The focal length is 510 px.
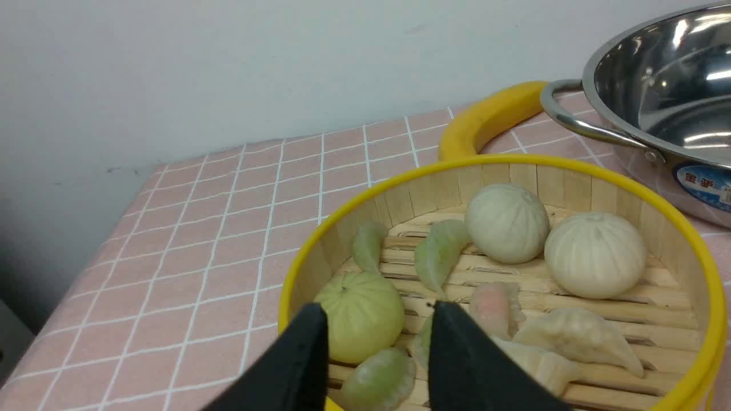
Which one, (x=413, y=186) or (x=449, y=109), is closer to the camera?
(x=413, y=186)

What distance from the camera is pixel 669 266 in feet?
0.926

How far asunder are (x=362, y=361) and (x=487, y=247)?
0.105 meters

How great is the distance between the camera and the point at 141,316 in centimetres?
38.0

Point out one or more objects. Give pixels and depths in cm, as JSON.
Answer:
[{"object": "wide shiny stainless-steel pot", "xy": [657, 73], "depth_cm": 43.8}]

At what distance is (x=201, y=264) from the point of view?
418 millimetres

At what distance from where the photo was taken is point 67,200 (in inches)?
24.87

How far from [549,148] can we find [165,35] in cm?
38.7

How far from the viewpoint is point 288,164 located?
0.532m

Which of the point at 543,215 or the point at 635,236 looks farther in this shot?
the point at 543,215

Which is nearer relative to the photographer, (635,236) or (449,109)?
(635,236)

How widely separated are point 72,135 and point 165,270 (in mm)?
267

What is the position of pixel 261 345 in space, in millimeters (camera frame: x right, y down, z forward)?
(-69, 86, 333)

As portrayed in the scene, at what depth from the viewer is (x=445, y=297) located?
0.313 metres

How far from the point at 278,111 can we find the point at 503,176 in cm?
29.7

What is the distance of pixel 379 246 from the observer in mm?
356

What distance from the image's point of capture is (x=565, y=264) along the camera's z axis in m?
0.272

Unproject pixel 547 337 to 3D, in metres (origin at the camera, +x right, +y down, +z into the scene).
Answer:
(0.084, 0.058, 0.241)
